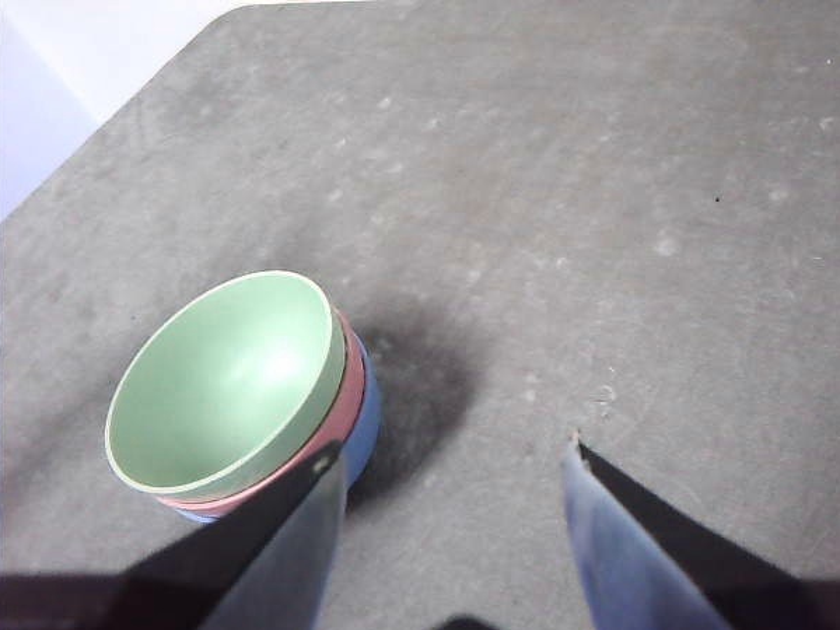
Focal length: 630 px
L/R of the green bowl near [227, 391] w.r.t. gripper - left
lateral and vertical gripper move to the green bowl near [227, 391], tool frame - left: 159 millimetres, down: 125 millimetres
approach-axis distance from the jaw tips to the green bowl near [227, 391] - 284 millimetres
